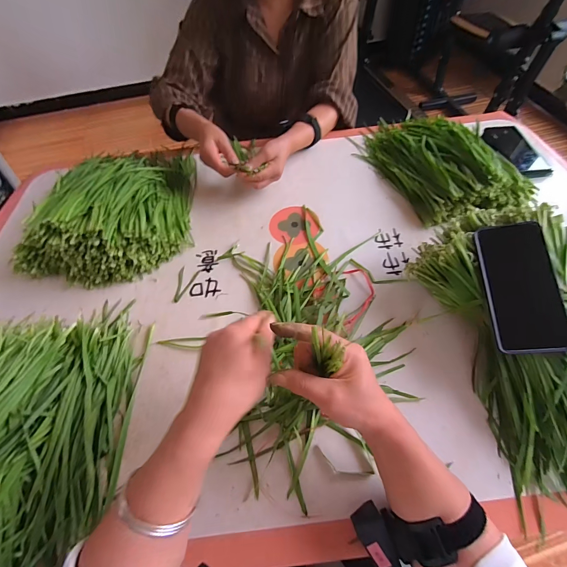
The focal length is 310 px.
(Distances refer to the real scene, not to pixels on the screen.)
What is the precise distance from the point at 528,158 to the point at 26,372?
3.069 ft

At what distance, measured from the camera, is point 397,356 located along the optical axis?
42.8 cm

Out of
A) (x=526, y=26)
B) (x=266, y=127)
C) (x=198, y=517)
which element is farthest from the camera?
(x=526, y=26)

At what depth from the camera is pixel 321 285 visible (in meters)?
0.502

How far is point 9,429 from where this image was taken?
1.233 feet

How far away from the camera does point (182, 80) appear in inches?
28.99

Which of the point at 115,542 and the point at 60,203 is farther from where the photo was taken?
the point at 60,203

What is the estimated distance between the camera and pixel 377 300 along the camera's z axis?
0.479 meters

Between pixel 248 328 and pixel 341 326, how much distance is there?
0.617 ft

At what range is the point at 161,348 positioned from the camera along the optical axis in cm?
47.4

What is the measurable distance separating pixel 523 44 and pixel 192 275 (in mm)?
2017

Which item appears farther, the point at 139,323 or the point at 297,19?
the point at 297,19

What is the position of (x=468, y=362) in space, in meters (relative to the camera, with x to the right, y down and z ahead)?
(0.251, 0.107, 0.408)

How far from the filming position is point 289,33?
717 mm

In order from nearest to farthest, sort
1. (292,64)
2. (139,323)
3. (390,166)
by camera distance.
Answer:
(139,323), (390,166), (292,64)

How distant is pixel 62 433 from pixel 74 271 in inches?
10.37

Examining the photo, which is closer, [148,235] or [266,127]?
[148,235]

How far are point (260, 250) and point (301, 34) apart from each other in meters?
0.534

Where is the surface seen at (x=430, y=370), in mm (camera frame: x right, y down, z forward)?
(200, 118, 412)

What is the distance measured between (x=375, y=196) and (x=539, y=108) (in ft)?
7.622

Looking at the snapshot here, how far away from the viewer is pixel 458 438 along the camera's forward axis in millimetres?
360

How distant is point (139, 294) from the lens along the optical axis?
1.762 ft

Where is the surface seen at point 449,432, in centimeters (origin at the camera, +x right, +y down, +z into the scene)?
(20.3, 18.2, 36.5)
